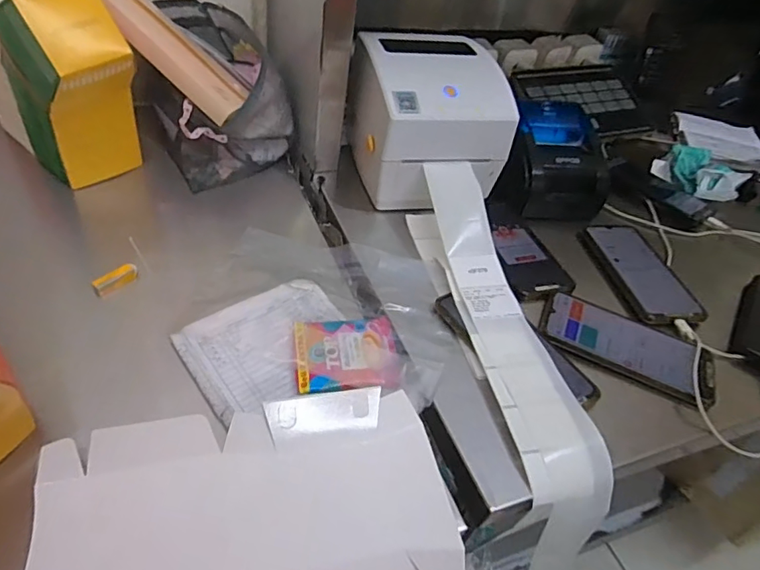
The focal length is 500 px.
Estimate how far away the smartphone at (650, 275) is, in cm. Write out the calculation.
Edge pixels: (589, 225), (674, 324)
Real size across the line of sight ≈ 16.2 cm
Size in pixels = √((674 - 589)² + (324 - 225)²) = 130 px
Depth = focal length · real size / size in pixels = 500 · 16.2 / 130 = 62.3 cm
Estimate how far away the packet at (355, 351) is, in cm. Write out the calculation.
Edge pixels: (294, 355), (403, 355)
Real size across the line of sight ≈ 11.1 cm
Size in pixels = 403 - 294 = 109 px
Depth = focal length · real size / size in pixels = 500 · 11.1 / 109 = 50.9 cm
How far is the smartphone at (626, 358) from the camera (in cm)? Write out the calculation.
Edge pixels: (543, 311), (715, 386)
Real size across the line of sight ≈ 19.8 cm
Size in pixels = √((715 - 543)² + (386 - 311)²) = 188 px
Depth = focal length · real size / size in pixels = 500 · 19.8 / 188 = 52.7 cm
